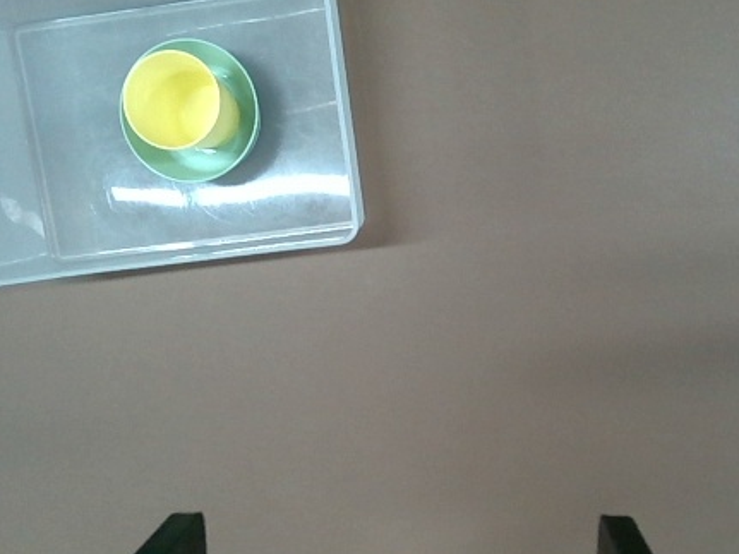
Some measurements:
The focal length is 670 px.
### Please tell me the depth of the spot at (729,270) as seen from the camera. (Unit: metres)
0.575 m from the camera.

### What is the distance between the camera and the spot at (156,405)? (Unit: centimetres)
Around 66.2 cm.

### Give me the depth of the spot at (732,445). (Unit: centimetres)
Approximately 58.8 cm.

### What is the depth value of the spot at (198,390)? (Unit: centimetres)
It's roughly 65.5 cm from the lens.

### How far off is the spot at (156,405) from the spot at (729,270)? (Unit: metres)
I get 0.556 m.

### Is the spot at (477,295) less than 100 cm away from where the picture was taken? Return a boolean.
True

